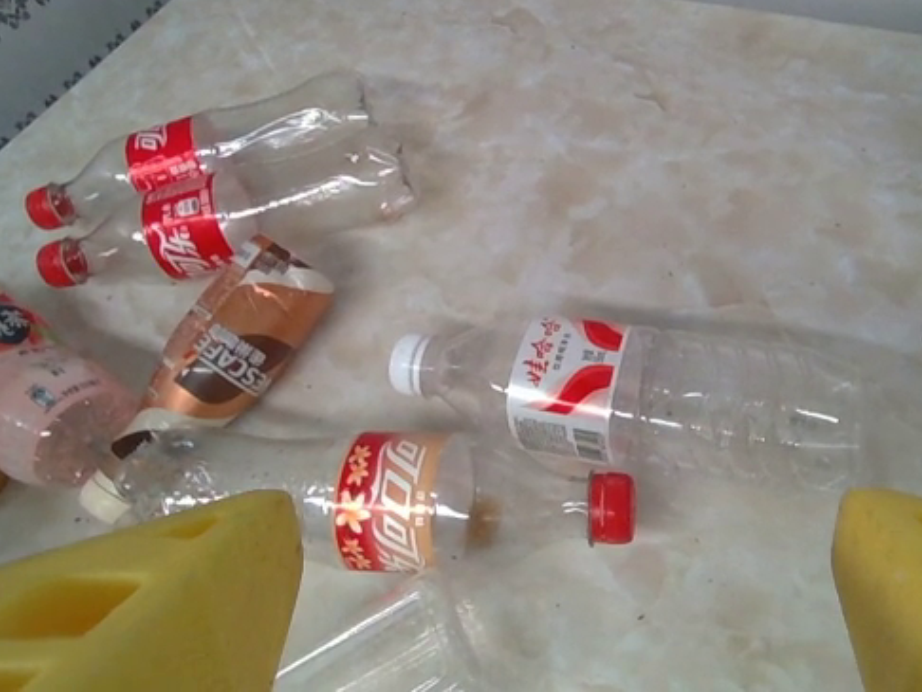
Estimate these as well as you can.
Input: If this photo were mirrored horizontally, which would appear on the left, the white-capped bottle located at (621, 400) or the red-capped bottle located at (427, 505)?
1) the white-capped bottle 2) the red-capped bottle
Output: 1
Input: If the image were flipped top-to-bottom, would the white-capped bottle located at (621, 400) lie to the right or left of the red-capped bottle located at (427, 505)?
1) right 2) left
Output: 1
